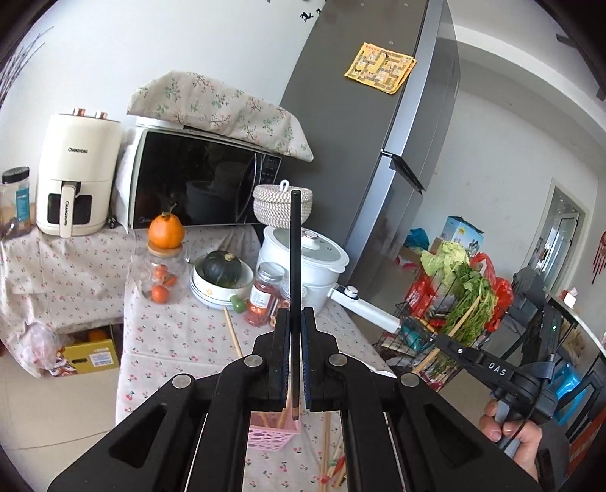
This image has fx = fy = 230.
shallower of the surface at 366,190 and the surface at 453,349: the surface at 453,349
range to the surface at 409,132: 63.1 cm
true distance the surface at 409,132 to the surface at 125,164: 85.0 cm
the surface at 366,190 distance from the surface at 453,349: 65.1 cm
